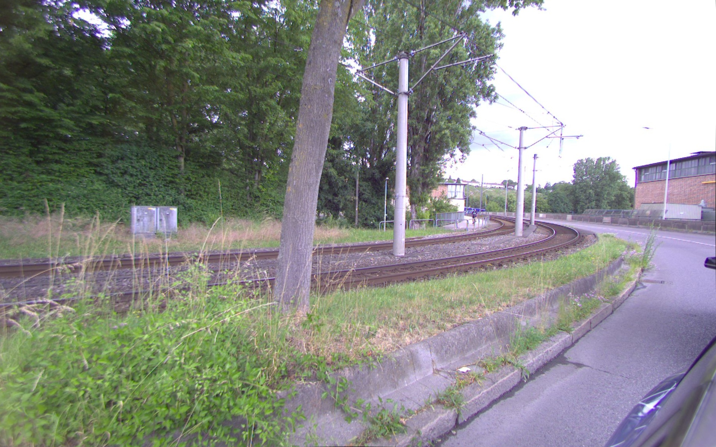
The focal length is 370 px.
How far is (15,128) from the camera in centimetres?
1242

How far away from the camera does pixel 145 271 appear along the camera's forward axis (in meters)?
7.84

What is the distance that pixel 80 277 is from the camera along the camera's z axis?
7178 mm

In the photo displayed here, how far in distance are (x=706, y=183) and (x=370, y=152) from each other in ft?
143

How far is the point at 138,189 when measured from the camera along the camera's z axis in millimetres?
15310

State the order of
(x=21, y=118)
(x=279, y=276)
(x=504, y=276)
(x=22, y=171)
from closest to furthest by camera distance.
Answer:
(x=504, y=276) < (x=279, y=276) < (x=21, y=118) < (x=22, y=171)

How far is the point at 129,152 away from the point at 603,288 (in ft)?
53.4

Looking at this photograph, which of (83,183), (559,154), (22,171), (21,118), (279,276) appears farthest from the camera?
(559,154)

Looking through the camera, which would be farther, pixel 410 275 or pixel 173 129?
pixel 173 129

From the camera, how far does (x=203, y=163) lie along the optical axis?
60.8 feet

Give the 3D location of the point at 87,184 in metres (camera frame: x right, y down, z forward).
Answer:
(-10.13, -1.26, 14.09)

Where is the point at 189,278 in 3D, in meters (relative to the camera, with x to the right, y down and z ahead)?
(-3.38, 1.17, 7.62)

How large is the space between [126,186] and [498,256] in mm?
14731

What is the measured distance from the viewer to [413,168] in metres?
28.9

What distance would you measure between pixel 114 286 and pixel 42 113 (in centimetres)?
902

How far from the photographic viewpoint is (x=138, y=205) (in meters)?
15.5

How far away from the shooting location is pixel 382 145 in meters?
36.3

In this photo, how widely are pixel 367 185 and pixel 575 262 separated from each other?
2304cm

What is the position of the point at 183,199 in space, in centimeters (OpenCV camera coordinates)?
(-769, -89, 1679)

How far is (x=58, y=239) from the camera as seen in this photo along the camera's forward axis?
11.5 meters

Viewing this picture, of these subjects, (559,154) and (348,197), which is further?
(559,154)

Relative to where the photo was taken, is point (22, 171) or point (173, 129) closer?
point (22, 171)

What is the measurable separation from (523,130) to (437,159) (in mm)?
6899
